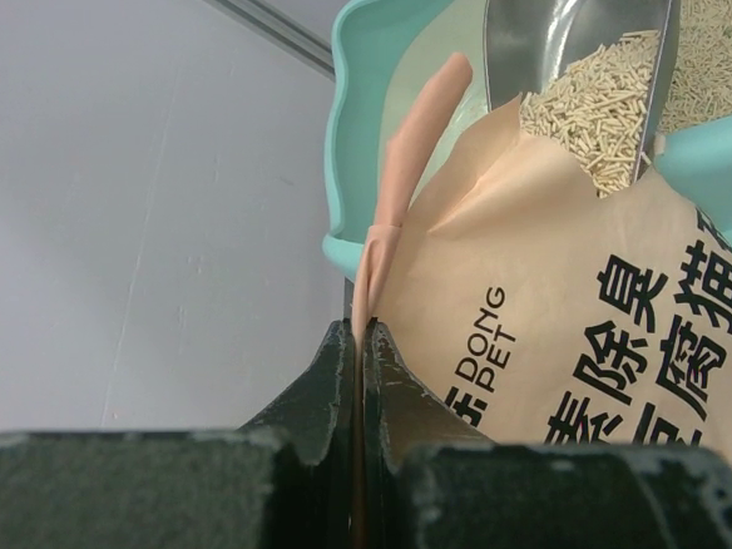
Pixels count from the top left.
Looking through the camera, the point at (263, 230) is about 62.4 cm away.
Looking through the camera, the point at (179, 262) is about 54.3 cm away.
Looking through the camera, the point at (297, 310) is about 61.9 cm away.
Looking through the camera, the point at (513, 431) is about 15.9 cm away.
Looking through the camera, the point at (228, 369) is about 54.3 cm away.
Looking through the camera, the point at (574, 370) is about 16.6 cm away.
